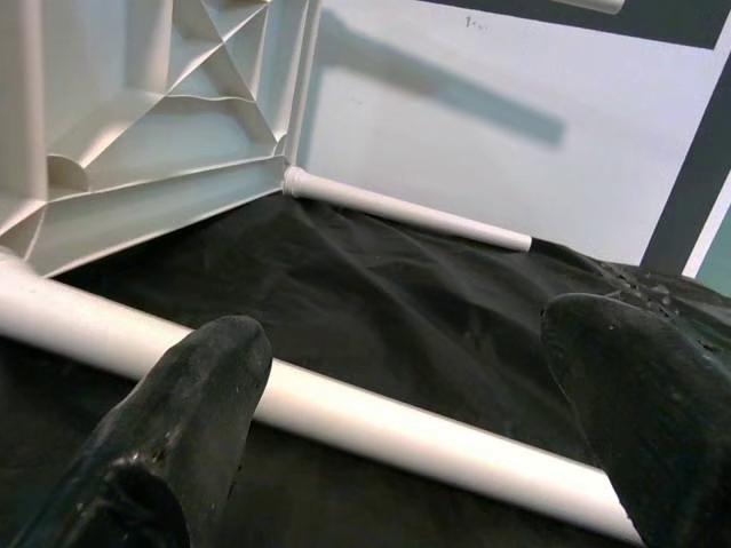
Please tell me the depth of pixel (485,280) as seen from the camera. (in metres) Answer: I'd say 0.535 m.
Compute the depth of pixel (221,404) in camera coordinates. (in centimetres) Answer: Depth: 7.4 cm.
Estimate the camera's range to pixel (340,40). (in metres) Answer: Looks like 0.708 m.
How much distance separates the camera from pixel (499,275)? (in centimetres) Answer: The depth is 56.6 cm.
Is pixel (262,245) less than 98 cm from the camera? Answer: Yes.
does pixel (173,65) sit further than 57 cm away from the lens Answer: No.
